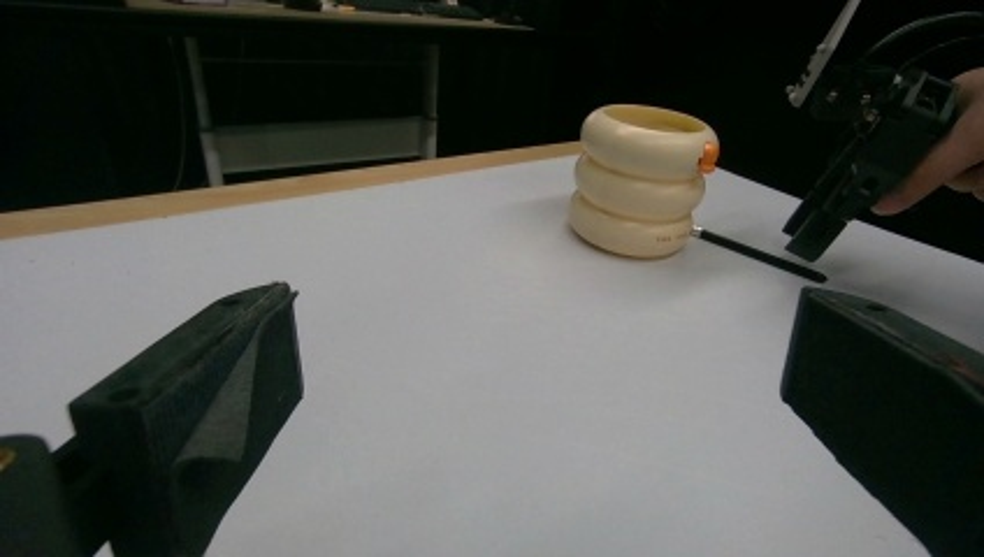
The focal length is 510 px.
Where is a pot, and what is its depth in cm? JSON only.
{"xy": [641, 179], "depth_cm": 36.0}
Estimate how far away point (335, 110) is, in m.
1.676
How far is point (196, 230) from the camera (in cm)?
37.0
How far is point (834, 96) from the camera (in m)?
0.340
